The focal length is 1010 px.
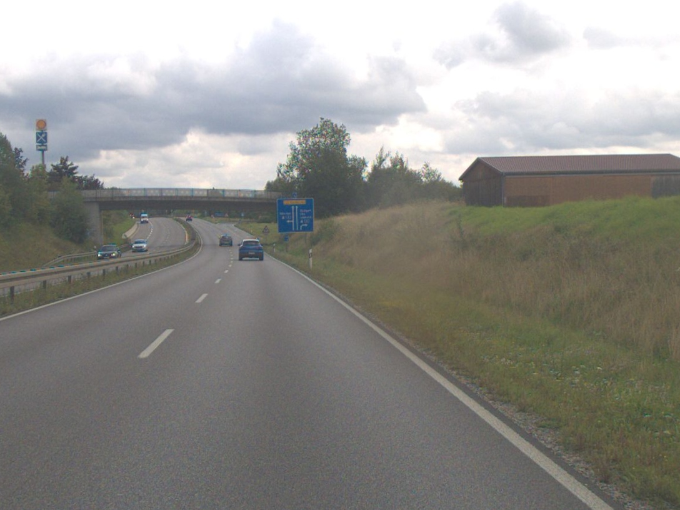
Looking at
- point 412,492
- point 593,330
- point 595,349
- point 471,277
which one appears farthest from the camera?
point 471,277

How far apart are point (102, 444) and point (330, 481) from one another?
202cm

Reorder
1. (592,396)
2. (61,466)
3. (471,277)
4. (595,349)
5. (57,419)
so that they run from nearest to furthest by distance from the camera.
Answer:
(61,466) < (57,419) < (592,396) < (595,349) < (471,277)

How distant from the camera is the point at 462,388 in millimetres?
10809

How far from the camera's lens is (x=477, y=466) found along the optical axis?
7.00 meters

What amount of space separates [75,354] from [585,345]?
7.92 meters

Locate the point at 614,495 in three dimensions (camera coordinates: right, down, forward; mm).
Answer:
(1692, 1419, 6346)

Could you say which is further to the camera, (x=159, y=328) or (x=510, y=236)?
(x=510, y=236)

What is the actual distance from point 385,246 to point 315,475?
51.1 meters

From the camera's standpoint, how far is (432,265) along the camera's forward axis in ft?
125

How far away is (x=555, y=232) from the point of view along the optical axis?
92.3 feet

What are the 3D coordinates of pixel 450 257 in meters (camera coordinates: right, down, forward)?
(4.11, 0.09, 37.77)

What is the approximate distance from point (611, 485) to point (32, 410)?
5.11m

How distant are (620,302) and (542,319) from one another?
1914 mm

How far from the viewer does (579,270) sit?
23.1 m

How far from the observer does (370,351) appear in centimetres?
1409

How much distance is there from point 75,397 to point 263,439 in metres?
2.94

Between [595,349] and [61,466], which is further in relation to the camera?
[595,349]

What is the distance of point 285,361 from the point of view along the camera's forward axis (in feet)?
42.2

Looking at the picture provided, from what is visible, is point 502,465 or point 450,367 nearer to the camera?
point 502,465

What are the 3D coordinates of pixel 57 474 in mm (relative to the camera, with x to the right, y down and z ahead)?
(-1866, 1382, 6632)

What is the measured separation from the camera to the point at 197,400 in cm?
977

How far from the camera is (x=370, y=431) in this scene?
8.26 meters
